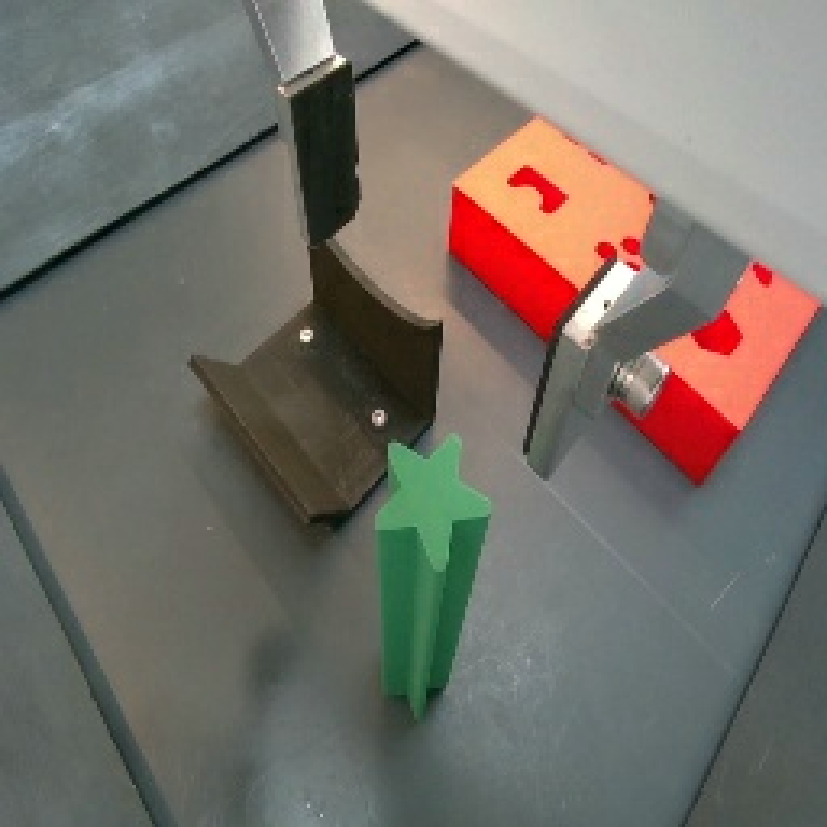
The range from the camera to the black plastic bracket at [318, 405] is thirty-four centimetres.
